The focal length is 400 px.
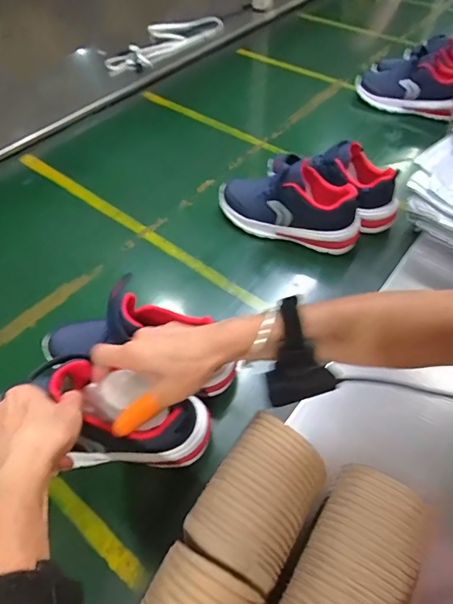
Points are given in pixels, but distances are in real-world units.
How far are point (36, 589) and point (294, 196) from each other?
54.3 cm

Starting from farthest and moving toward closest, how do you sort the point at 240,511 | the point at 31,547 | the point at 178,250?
the point at 178,250, the point at 240,511, the point at 31,547

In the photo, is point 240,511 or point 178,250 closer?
point 240,511

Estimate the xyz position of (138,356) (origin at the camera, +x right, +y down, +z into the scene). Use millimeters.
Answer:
(-78, 48, 358)

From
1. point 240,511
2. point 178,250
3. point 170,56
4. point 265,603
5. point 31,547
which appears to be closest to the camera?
point 31,547

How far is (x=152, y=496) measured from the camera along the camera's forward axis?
0.456 m

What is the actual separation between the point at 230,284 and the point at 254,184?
0.178 m

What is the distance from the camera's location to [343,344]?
329mm

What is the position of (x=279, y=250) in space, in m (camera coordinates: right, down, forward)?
(0.091, -0.088, 0.672)

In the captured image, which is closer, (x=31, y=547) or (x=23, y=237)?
(x=31, y=547)

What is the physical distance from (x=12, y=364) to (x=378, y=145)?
96.5 cm

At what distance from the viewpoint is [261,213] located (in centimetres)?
65.4

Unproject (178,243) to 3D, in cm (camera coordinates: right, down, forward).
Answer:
(-8.4, -10.3, 69.9)

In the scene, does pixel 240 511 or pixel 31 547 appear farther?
pixel 240 511

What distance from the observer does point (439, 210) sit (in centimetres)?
61.0

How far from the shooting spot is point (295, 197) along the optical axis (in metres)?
0.607

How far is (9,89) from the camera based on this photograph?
1503 mm

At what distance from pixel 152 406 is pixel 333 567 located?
18.3cm

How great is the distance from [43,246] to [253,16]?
898 mm

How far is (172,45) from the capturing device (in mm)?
1062

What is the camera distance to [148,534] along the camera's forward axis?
430 millimetres

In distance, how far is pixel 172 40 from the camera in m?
1.056

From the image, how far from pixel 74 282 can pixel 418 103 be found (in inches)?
32.03
